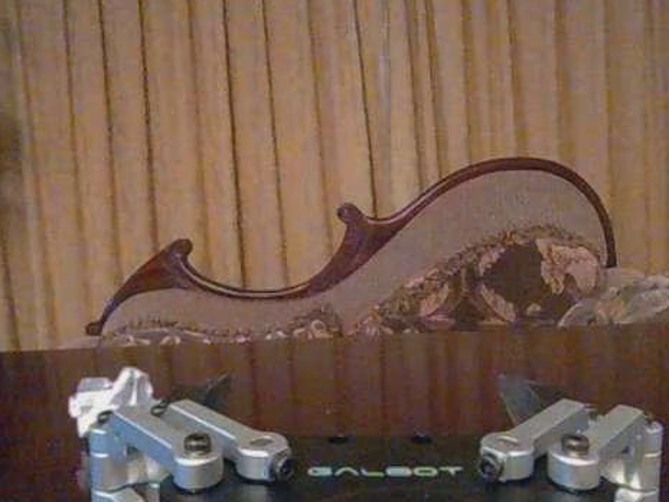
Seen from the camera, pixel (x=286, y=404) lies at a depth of 0.429 m.
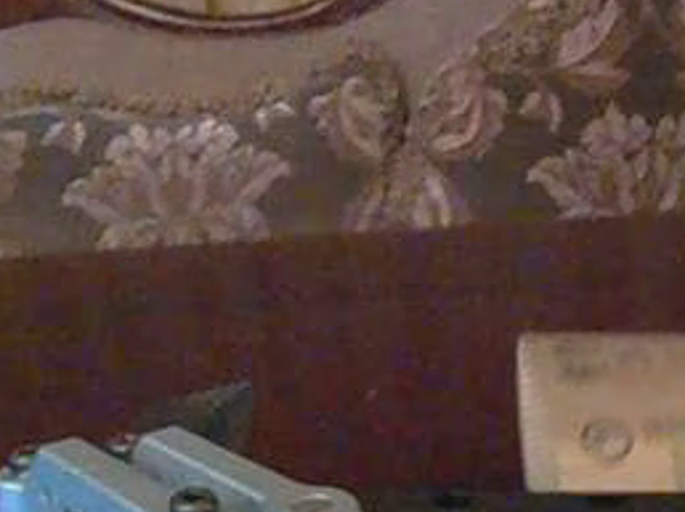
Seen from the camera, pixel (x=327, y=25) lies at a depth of 1.651 m.
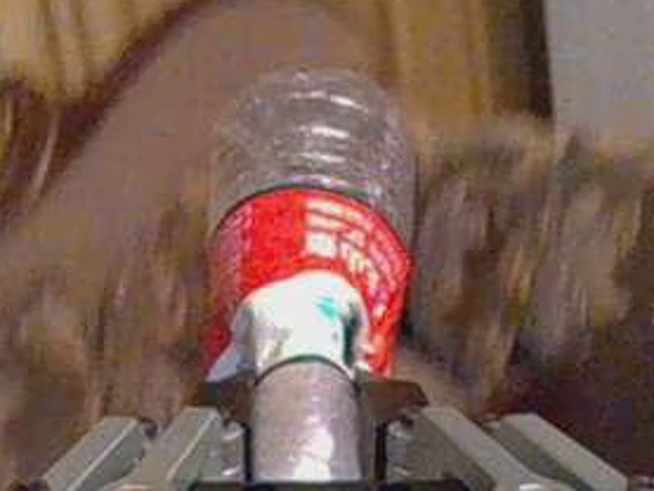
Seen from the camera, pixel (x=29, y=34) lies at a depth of 2.021 m.
